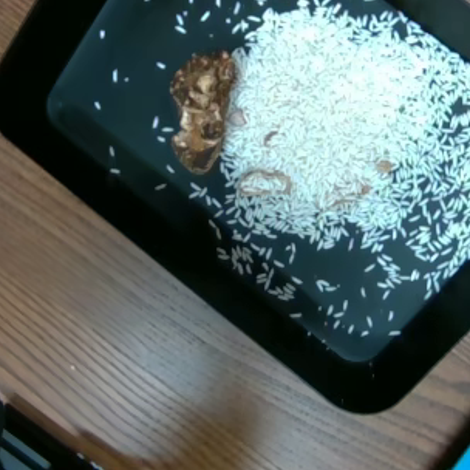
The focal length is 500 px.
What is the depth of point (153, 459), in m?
0.34
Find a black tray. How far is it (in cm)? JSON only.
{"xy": [362, 373], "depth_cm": 28.7}
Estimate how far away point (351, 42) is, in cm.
26.0
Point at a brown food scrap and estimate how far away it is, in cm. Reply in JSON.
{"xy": [204, 78], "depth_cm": 25.3}
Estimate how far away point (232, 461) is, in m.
0.32
